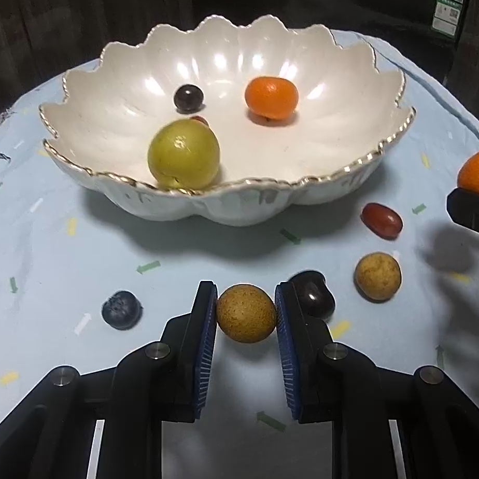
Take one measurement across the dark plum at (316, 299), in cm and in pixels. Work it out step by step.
Actual span ≈ 2.7 cm
Edge pixels: (303, 271), (325, 319)
Apparent span = √((325 - 303)² + (319 - 271)²) = 53 px
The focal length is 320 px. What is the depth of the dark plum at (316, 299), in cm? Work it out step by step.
Distance = focal length × actual span / apparent span = 320 × 2.7 / 53 = 16.3 cm
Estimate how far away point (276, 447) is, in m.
0.12
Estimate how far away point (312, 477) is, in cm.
10.6
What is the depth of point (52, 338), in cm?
15.2
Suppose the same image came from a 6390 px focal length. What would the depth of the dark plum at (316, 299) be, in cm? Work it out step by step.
Distance = focal length × actual span / apparent span = 6390 × 2.7 / 53 = 325.5 cm
